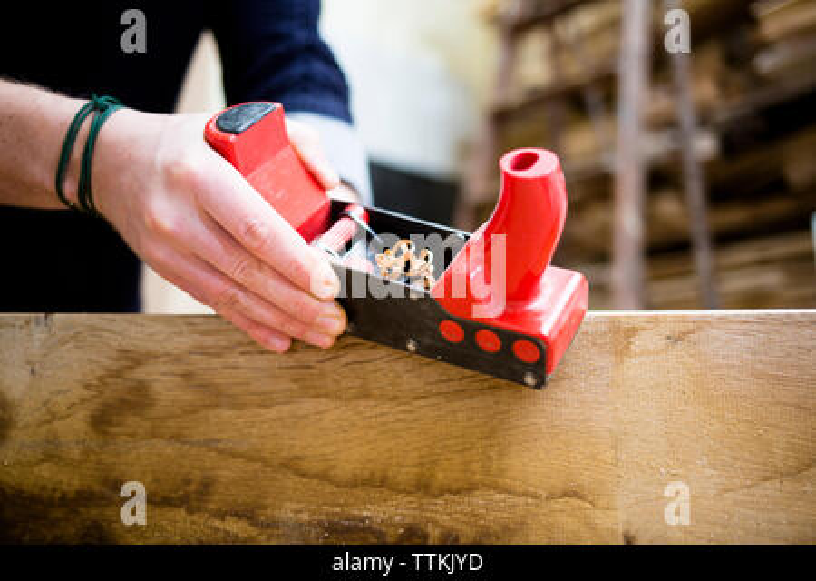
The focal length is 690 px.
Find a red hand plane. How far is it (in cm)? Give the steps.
Pixel: (474, 269)
Endpoints: (205, 135), (575, 327)
Apparent span = sqrt((575 - 205)**2 + (327 - 135)**2) = 417 px
True span ~ 20.8 cm
Distance from the camera = focal length * true span / apparent span = 690 * 20.8 / 417 = 34.4 cm
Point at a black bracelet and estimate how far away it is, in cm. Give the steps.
Pixel: (87, 151)
Endpoints: (71, 207), (97, 97)
Apparent span = sqrt((97 - 71)**2 + (207 - 97)**2) = 113 px
True span ~ 6.5 cm
Distance from the camera = focal length * true span / apparent span = 690 * 6.5 / 113 = 39.7 cm
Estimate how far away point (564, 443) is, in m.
0.364
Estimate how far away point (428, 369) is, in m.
0.374
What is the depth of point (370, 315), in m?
0.367
